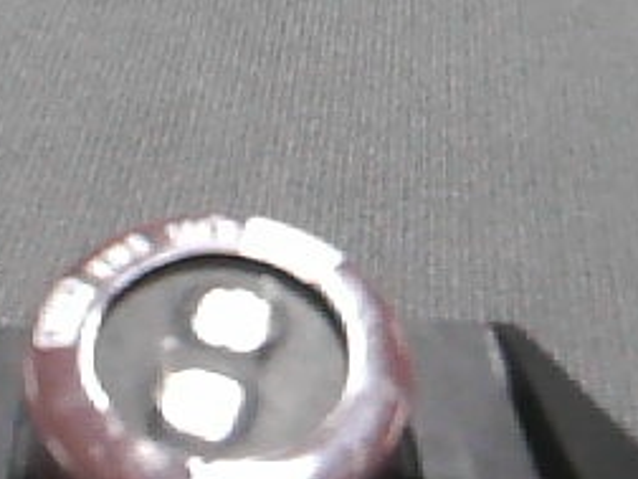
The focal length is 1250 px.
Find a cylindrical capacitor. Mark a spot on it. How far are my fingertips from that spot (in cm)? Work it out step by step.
Where the fingertips would meet: pixel (201, 389), depth: about 12.0 cm
Cylindrical capacitor: pixel (218, 381), depth: about 9.6 cm
Forward = object depth - fingertip depth = 9.6 - 12.0 = -2.4 cm
Right of the fingertips: about 0.1 cm
Down from the fingertips: about -0.7 cm
Distance = sqrt(forward^2 + right^2 + down^2) = sqrt((-2.4)^2 + 0.1^2 + (-0.7)^2) = 2.5 cm
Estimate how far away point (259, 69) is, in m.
0.311
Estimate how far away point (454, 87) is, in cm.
31.3
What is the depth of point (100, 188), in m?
0.273
